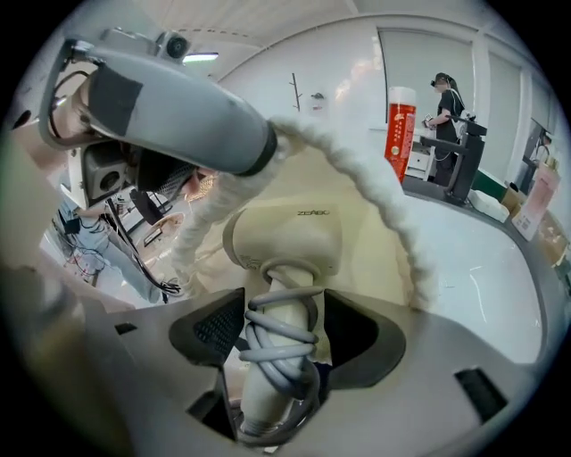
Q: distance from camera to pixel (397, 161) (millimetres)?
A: 232 millimetres
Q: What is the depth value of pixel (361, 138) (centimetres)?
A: 201 centimetres
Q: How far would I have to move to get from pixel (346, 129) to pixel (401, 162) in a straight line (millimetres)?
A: 2619 millimetres
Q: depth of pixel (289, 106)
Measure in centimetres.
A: 220 centimetres
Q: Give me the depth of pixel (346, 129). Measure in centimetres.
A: 206 centimetres
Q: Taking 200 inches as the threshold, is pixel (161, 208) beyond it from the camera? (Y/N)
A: N
